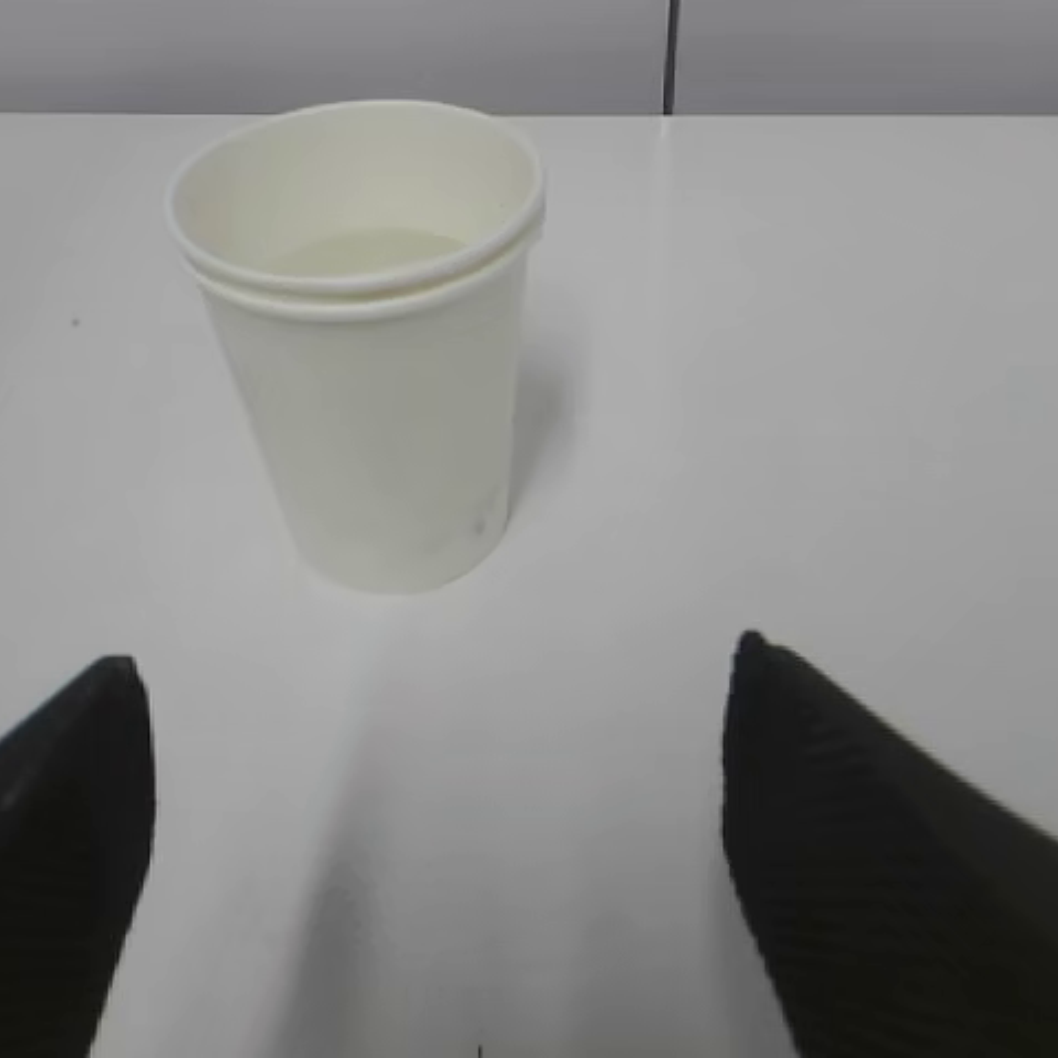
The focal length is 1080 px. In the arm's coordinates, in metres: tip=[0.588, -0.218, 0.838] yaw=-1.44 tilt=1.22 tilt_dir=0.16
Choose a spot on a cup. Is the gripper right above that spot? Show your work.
Cup: pixel (366, 419)
Spot straight below the gripper: (472, 997)
Offset right in the picture: about -0.014 m
Offset up in the picture: about 0.087 m
Picture right, in the arm's axes = (cos(yaw), sin(yaw)) = (cos(-1.44), sin(-1.44)) = (0.130, -0.991)
Picture up, in the arm's axes = (-sin(yaw), cos(yaw)) = (0.991, 0.130)
Move = offset right * picture right + offset up * picture up = -0.014 * (0.130, -0.991) + 0.087 * (0.991, 0.130) = (0.084, 0.025) m
New position = tip + move = (0.588, -0.218) + (0.084, 0.025) = (0.672, -0.193) m
Length of the move = sqrt(0.084^2 + 0.025^2) = 0.088 m
Lined up (within 0.02 m)? 0.088 >= 0.02, so no
